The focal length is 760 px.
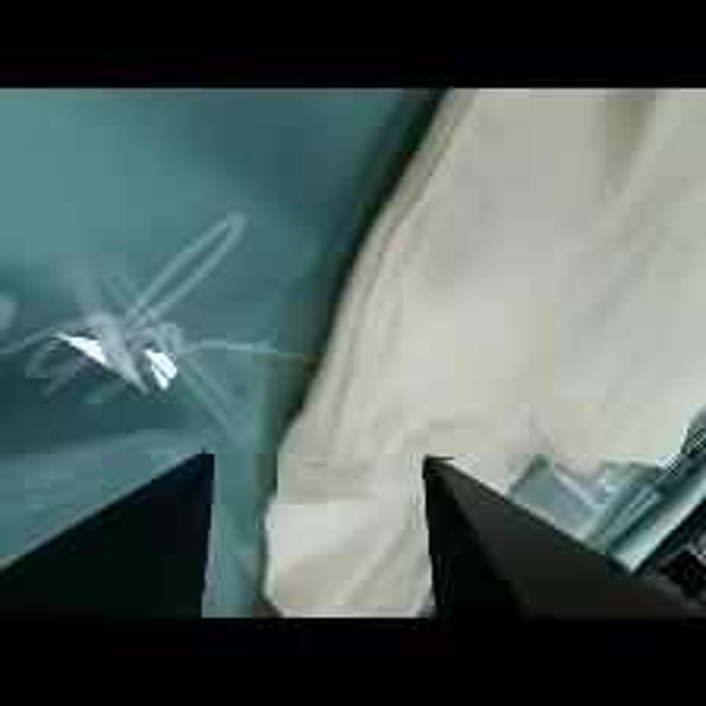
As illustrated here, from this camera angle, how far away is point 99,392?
0.143 metres

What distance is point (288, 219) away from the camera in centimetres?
14.7

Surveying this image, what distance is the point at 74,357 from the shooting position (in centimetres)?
13.4

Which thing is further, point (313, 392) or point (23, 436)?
point (313, 392)

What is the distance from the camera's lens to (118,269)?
12.8 cm

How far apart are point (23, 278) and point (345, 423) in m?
0.108

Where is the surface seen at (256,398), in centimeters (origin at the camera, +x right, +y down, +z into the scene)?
(-1.7, 0.8, 17.8)

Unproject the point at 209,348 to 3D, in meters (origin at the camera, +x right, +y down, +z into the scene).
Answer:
(-0.025, -0.004, 0.156)

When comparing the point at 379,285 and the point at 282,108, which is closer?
the point at 282,108

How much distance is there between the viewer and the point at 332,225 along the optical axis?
157 mm

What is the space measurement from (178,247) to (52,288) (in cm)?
2.3

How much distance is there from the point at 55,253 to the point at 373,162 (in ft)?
0.218

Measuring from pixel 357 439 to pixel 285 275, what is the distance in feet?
0.249

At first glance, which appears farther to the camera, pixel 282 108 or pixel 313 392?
pixel 313 392

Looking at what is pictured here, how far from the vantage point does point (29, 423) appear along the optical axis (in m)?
0.136

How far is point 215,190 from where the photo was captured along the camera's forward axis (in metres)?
0.131

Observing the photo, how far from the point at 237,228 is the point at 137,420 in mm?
45

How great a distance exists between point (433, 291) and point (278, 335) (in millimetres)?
51

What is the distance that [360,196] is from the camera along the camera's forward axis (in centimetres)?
15.7

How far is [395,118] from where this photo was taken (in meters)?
0.149

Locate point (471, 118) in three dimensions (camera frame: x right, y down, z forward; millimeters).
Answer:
(31, -53, 163)
